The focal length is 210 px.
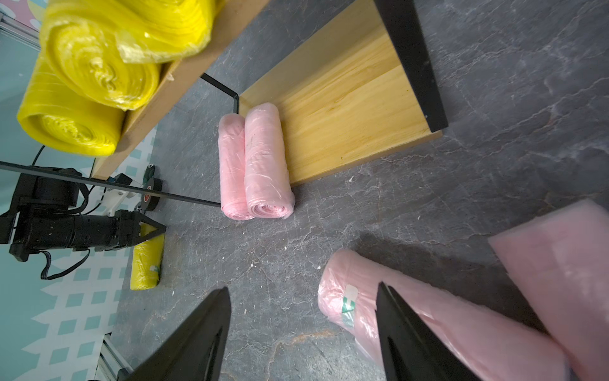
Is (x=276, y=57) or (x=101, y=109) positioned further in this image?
(x=276, y=57)

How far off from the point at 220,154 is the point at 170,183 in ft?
1.14

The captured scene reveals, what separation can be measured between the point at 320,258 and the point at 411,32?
0.20 metres

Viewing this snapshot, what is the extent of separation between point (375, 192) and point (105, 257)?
0.81 m

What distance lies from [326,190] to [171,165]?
517 millimetres

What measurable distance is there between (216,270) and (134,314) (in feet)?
1.19

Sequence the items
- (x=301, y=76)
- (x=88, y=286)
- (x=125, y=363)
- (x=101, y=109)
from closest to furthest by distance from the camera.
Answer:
(x=101, y=109)
(x=301, y=76)
(x=125, y=363)
(x=88, y=286)

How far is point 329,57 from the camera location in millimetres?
280

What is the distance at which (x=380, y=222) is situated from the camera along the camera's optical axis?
0.20 metres

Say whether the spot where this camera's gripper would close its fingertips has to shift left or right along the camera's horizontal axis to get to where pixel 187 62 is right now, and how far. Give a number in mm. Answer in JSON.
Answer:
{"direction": "left", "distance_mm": 58}

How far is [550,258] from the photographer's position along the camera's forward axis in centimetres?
10.0

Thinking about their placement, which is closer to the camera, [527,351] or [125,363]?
[527,351]

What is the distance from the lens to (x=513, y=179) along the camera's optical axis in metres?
0.15

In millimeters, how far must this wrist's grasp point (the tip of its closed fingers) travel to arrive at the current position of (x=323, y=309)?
94

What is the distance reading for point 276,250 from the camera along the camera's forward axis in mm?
275

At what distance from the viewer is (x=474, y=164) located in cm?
16.7

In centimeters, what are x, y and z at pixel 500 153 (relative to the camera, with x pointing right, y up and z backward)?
(15.0, 2.1, -15.8)

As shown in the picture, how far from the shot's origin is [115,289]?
0.64 metres

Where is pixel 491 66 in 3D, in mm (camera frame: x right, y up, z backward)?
(157, 90, -174)

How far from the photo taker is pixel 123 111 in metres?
0.16

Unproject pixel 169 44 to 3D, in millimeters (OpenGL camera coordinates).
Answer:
(-58, 58, -95)

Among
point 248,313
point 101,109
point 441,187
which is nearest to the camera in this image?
point 101,109

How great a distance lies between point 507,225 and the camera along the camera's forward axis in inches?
5.81

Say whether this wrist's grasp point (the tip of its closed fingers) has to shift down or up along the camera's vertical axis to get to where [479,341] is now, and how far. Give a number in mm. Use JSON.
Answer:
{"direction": "down", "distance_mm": 24}

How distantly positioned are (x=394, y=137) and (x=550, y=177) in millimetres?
106

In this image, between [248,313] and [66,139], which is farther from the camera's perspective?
[248,313]

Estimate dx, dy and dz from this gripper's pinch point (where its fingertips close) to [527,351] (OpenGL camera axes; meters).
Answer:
(0.108, -0.024, -0.006)
